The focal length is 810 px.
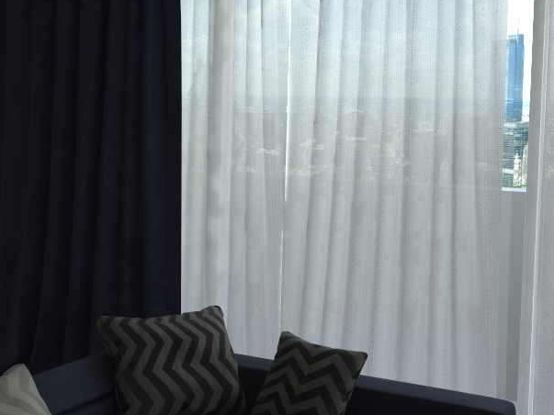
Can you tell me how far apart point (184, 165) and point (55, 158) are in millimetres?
804

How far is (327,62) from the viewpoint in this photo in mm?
3979

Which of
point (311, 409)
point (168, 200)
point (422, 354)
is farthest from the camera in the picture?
point (168, 200)

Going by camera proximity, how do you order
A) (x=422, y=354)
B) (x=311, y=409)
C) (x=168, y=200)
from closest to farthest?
(x=311, y=409) < (x=422, y=354) < (x=168, y=200)

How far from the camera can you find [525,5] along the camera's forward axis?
3648mm

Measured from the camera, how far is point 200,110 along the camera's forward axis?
4406 millimetres

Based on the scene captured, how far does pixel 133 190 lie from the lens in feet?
14.9

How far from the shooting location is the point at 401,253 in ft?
12.7

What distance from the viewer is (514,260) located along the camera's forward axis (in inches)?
148

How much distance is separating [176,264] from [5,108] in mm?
1472

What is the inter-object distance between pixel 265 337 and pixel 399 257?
88 centimetres

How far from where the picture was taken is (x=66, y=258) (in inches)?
190

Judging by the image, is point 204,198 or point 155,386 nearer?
point 155,386

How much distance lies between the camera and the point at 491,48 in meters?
3.63

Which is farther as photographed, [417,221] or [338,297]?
[338,297]

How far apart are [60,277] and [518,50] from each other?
288 centimetres

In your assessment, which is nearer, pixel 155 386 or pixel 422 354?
pixel 155 386

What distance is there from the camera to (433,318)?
12.6ft

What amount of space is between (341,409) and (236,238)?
1.35 meters

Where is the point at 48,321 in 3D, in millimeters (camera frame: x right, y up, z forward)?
(-1333, -663, 4842)

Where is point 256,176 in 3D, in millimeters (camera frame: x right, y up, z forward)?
(-105, 163, 4254)

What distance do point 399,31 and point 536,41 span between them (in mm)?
649

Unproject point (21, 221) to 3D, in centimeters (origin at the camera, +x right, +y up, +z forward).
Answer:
(-153, -8, 495)
